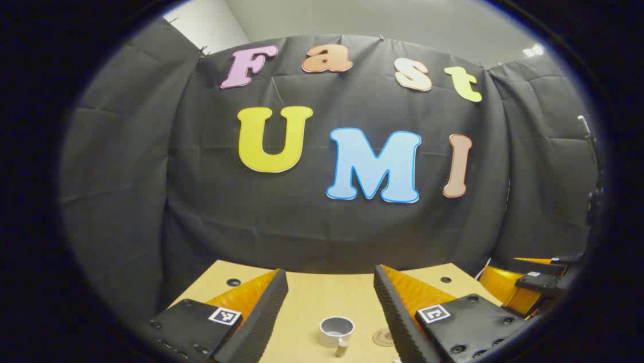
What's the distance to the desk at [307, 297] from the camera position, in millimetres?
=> 560 millimetres
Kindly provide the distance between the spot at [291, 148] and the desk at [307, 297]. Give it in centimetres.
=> 69.0 centimetres
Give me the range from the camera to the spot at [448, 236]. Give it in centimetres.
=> 73.6 centimetres
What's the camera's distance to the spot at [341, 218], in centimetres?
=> 76.1 centimetres
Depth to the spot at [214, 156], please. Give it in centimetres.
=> 77.8 centimetres
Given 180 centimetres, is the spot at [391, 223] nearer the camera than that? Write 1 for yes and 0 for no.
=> 1
